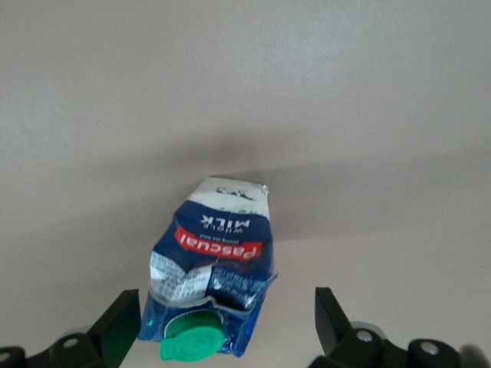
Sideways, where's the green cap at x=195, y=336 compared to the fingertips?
Left by 1.9 cm.
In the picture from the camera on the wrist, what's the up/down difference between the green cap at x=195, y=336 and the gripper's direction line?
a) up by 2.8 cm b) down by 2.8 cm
b)
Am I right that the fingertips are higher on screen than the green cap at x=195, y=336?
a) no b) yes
b)
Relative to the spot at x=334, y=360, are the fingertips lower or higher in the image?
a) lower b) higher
b)
